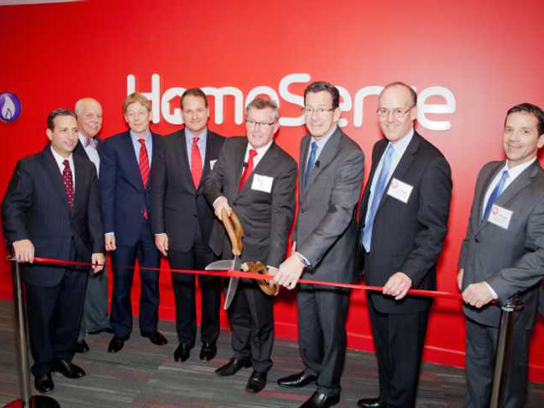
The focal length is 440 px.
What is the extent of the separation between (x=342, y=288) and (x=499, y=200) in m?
1.09

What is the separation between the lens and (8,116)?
4.62 m

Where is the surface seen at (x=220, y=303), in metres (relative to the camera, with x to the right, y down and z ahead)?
(-0.45, 0.86, 3.83)

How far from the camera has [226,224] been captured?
106 inches

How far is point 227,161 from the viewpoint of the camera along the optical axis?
3102 mm

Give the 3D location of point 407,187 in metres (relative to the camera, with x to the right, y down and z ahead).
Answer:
(0.74, -0.09, 2.40)

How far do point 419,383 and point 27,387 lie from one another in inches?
107

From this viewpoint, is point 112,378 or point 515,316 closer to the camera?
point 515,316

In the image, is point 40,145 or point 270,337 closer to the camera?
point 270,337

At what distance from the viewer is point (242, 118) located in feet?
13.1

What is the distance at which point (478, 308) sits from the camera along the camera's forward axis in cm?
239

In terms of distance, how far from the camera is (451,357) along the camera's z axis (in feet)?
12.0

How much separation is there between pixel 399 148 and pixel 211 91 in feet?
6.91

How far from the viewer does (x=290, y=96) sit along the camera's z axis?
3802mm

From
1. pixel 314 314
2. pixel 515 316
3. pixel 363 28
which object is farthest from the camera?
pixel 363 28

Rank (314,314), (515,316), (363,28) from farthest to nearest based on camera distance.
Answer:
1. (363,28)
2. (314,314)
3. (515,316)

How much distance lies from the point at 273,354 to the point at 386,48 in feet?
8.98

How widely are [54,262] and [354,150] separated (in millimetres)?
2022

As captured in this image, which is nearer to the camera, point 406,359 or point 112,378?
point 406,359

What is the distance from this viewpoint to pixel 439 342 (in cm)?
373

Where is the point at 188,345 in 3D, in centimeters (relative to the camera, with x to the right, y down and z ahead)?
(-69, 116, 361)

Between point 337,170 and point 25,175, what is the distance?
6.69ft

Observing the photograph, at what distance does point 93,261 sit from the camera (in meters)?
3.25
